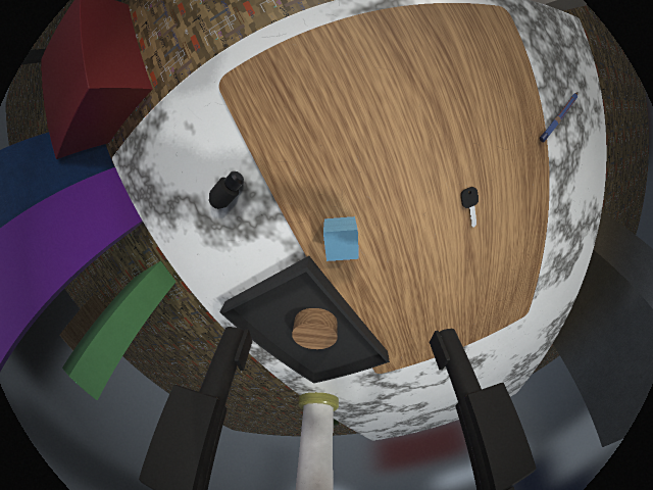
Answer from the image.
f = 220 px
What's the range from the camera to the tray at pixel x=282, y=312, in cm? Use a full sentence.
The tray at pixel x=282, y=312 is at a depth of 26.2 cm.

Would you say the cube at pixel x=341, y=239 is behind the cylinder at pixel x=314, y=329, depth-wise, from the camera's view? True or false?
false

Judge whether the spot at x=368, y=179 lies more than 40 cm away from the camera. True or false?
false

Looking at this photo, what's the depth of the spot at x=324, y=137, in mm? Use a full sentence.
From where the picture was taken, the spot at x=324, y=137 is about 166 mm away.

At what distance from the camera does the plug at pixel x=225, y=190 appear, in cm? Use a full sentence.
In this image, the depth of the plug at pixel x=225, y=190 is roughly 17.2 cm.

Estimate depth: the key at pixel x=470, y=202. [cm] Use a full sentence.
The z-distance from the camera to the key at pixel x=470, y=202 is 18.4 cm.

